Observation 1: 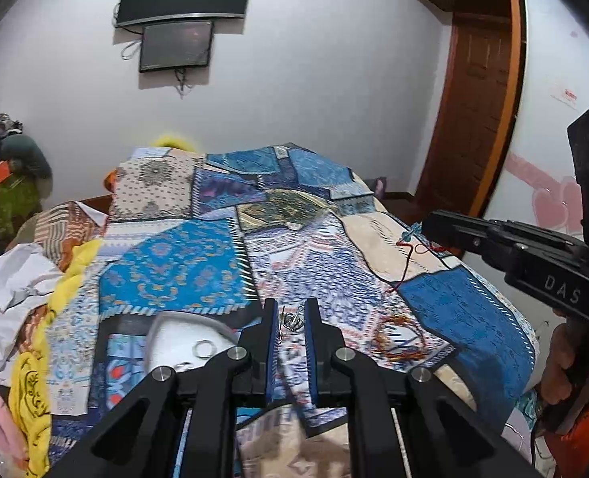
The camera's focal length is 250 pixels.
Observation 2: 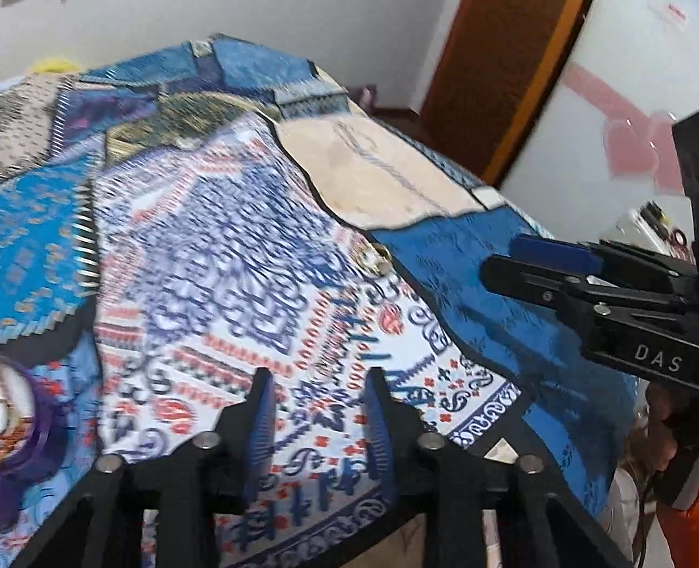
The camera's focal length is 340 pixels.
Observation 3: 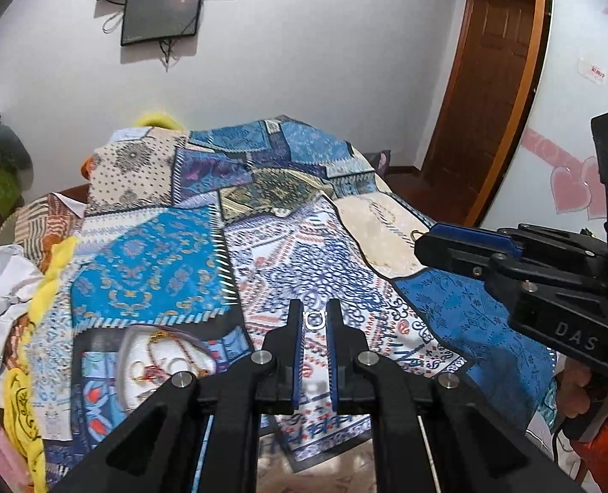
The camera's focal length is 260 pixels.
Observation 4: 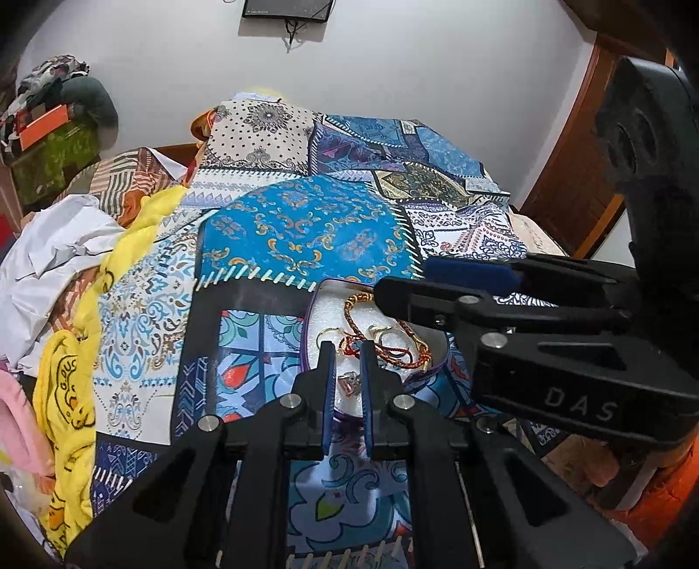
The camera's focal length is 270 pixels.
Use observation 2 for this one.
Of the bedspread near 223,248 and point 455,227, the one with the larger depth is point 455,227.
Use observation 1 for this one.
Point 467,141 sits 147 centimetres from the camera.
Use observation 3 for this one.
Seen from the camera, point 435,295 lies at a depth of 27 centimetres.
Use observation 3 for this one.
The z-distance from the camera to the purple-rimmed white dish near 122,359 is 18 centimetres.
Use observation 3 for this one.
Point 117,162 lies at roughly 48 centimetres from the camera.
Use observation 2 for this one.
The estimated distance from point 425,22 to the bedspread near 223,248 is 217 centimetres.
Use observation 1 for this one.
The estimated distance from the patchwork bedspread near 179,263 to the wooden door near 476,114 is 212 centimetres.
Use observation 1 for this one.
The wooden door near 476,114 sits 133 centimetres from the camera.
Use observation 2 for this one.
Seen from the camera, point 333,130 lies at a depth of 32 centimetres.
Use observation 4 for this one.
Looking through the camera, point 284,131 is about 48 centimetres away.
